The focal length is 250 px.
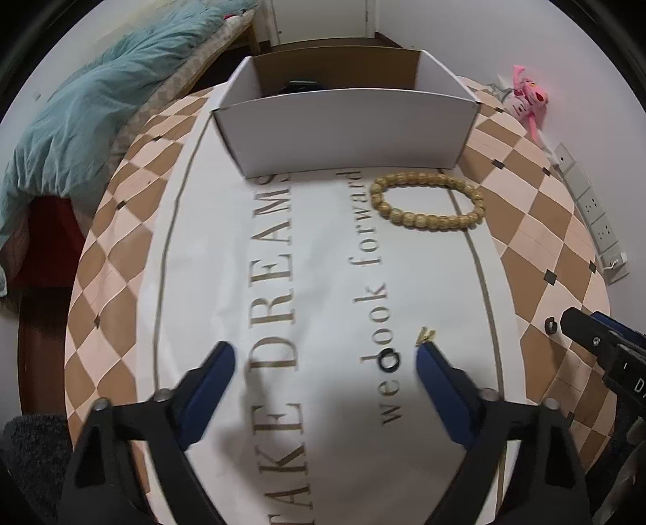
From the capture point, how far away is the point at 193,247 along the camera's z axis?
16.7cm

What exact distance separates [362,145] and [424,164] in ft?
0.190

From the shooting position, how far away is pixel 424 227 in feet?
0.527

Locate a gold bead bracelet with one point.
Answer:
(427, 200)

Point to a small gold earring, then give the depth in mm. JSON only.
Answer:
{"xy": [425, 334], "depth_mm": 134}

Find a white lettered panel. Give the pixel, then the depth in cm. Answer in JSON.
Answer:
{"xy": [323, 303], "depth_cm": 14.5}

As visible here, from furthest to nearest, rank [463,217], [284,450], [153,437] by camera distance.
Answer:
[463,217] > [284,450] > [153,437]

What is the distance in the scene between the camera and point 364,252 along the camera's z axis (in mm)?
156

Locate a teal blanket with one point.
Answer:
(89, 104)

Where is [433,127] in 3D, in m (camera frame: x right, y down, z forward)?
(0.077, -0.104, 0.141)

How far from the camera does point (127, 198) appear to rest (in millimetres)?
198

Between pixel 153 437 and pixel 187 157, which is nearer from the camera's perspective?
pixel 153 437

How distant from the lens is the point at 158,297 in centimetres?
15.4

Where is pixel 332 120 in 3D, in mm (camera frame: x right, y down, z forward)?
(5, -101, 140)

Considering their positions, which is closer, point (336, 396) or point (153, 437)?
point (153, 437)

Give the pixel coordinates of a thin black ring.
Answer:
(389,359)

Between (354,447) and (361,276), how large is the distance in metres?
0.102

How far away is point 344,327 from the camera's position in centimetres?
13.9

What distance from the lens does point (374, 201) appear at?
0.166 metres

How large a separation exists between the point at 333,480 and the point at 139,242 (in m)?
0.233

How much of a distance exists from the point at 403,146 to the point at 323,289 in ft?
0.398

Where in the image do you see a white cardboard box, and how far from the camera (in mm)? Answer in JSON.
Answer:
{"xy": [347, 133], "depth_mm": 151}

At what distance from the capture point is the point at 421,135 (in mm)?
150
